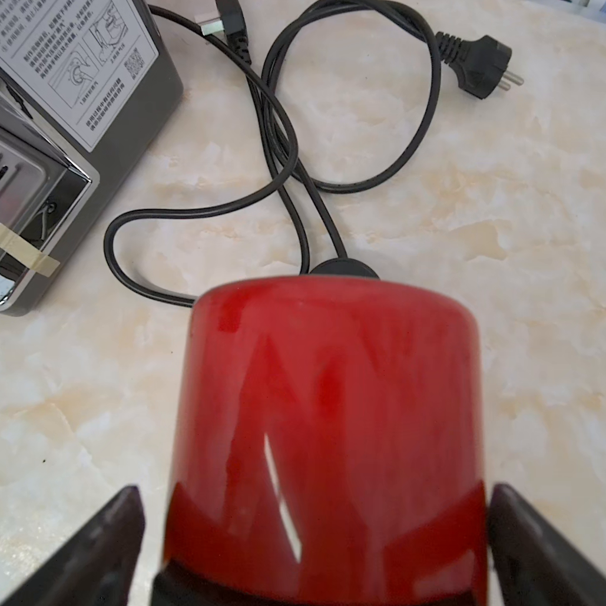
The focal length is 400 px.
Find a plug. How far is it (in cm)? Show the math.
Pixel: (477, 59)
Endpoints: (453, 69), (510, 47)
Size in the image = sqrt((510 - 453)^2 + (69 - 47)^2) = 61 px
True size ≈ 4.4 cm
Depth = focal length * true size / size in the image = 400 * 4.4 / 61 = 28.9 cm
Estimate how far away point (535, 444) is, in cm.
26.0
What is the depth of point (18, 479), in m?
0.260
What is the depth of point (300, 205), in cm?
30.1
